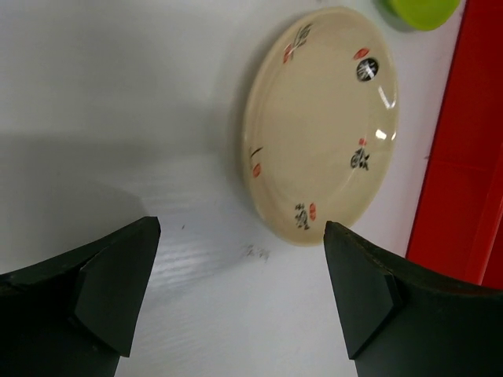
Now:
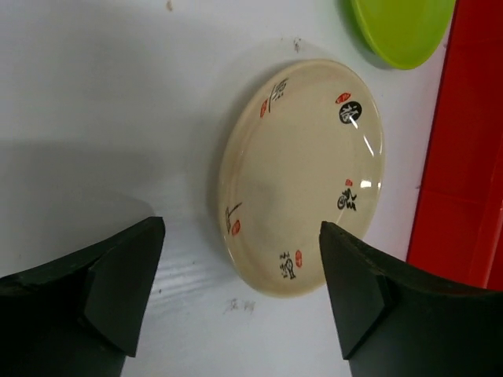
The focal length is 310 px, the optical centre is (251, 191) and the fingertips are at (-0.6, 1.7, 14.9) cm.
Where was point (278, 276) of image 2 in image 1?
[294, 225]
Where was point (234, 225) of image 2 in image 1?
[255, 167]
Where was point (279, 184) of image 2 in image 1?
[298, 135]
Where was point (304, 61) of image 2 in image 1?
[328, 8]
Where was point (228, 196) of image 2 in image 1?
[251, 138]
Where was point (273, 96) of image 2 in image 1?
[297, 42]
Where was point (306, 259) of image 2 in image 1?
[319, 212]
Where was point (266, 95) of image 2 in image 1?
[291, 39]
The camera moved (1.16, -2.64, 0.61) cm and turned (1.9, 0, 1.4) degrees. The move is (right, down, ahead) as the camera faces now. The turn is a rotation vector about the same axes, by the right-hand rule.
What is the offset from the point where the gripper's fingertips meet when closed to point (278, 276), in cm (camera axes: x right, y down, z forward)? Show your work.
In image 1: (294, 225)
Lens distortion: small
Without the rotation = (294, 225) rotated by (-1.9, 0, -1.4) degrees = (295, 234)
Parallax in y = 234 − 276 = -42 px
Pixels from centre = 234 − 191 = 43 px
Depth = (focal length × move down − pixels from centre × move ahead) / parallax = (310 × (-2.64) − 43 × 0.61) / (-42) = (-818.4 − 26.23) / (-42) = -844.63 / (-42) = 20.1 cm
Right of the camera = (x − centre x) × depth / focal length = (278 − 251) × 20.1 / 310 = 1.8 cm
Down from the camera = (y − centre y) × depth / focal length = (276 − 191) × 20.1 / 310 = 5.5 cm
From the fingertips = (right, down, depth) − fingertips = (1.8, 5.5, 20.1) − (-0.6, 1.7, 14.9) = (2.4, 3.8, 5.2) cm
Would the fingertips close on that exact spot? no
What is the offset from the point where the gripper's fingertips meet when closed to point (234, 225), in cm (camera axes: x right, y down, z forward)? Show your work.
In image 1: (255, 167)
Lens distortion: small
Without the rotation = (255, 167) rotated by (-1.9, 0, -1.4) degrees = (255, 177)
Parallax in y = 177 − 225 = -48 px
Pixels from centre = 177 − 191 = -14 px
Depth = (focal length × move down − pixels from centre × move ahead) / parallax = (310 × (-2.64) − (-14) × 0.61) / (-48) = (-818.4 − (-8.54)) / (-48) = -809.86 / (-48) = 16.9 cm
Right of the camera = (x − centre x) × depth / focal length = (234 − 251) × 16.9 / 310 = -0.9 cm
Down from the camera = (y − centre y) × depth / focal length = (225 − 191) × 16.9 / 310 = 1.9 cm
From the fingertips = (right, down, depth) − fingertips = (-0.9, 1.9, 16.9) − (-0.6, 1.7, 14.9) = (-0.3, 0.2, 2.0) cm
Would the fingertips close on that exact spot? maybe
